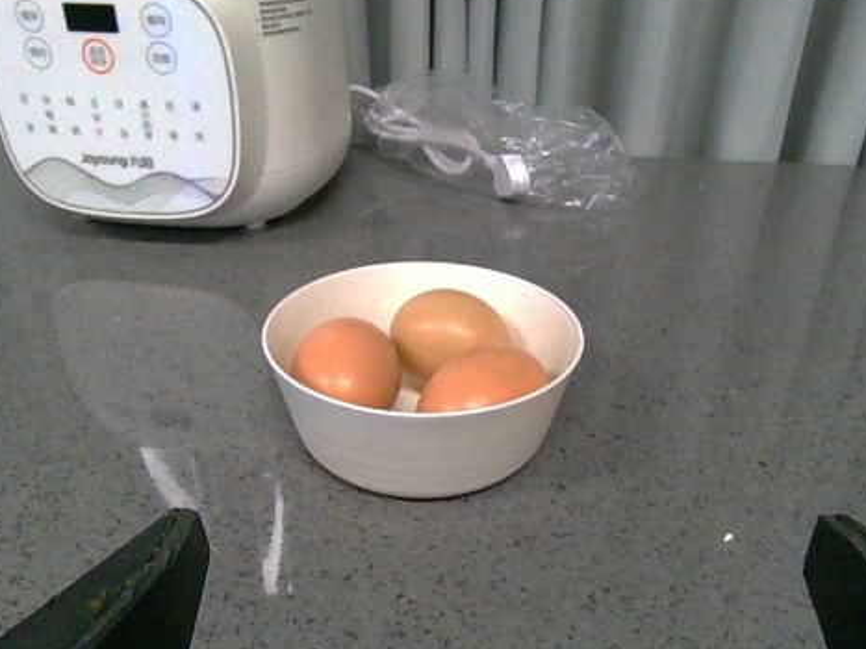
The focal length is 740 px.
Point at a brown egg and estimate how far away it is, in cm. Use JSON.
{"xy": [347, 358], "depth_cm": 26.9}
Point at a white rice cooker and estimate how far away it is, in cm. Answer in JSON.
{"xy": [162, 50], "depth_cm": 40.0}
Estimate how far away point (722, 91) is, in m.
0.672
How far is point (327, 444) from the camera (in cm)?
25.5
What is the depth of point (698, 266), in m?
0.459
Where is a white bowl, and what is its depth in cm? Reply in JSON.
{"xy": [401, 451], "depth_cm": 24.1}
